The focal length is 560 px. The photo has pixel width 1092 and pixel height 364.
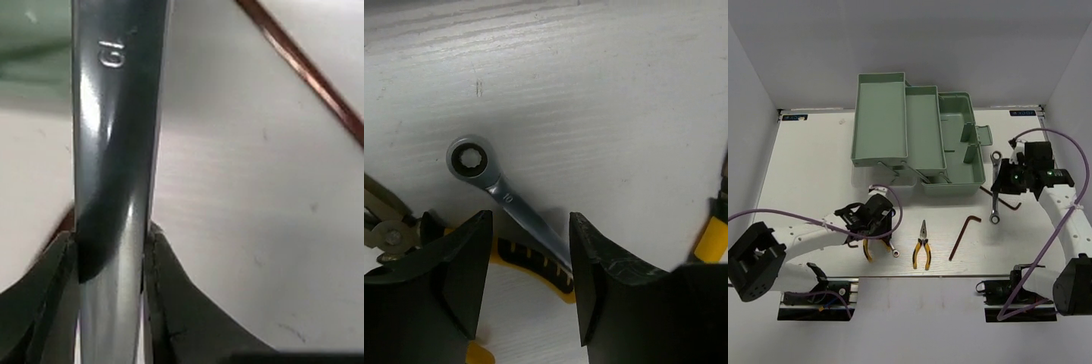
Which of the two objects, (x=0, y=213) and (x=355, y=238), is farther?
(x=0, y=213)

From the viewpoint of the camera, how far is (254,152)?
10.76 inches

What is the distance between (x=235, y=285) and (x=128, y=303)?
14.4 cm

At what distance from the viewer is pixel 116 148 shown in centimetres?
13.1

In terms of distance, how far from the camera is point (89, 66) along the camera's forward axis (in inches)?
4.75

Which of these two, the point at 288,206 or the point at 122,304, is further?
the point at 288,206

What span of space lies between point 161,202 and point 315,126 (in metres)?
0.085

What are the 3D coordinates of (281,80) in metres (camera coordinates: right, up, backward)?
(0.045, 0.047, -0.263)

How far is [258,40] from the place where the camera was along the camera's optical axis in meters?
0.261

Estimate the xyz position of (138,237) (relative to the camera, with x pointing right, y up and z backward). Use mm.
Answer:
(-11, -14, -144)

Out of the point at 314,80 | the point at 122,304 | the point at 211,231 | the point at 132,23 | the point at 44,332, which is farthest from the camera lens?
the point at 211,231

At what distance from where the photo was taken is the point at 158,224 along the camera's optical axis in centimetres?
29.3

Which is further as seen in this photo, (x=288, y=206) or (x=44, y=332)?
(x=288, y=206)

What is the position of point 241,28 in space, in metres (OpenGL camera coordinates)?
(0.027, 0.071, -0.261)

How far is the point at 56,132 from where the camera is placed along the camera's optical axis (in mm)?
294

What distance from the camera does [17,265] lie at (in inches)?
12.55

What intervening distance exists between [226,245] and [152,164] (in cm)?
15.8

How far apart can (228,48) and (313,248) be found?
105mm

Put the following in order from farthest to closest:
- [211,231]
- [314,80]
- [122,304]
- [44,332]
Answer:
[211,231], [314,80], [122,304], [44,332]

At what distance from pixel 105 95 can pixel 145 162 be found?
0.065 ft

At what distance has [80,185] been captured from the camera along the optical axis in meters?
0.138

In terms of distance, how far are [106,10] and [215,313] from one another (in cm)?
6.3

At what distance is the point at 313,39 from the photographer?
0.255 metres
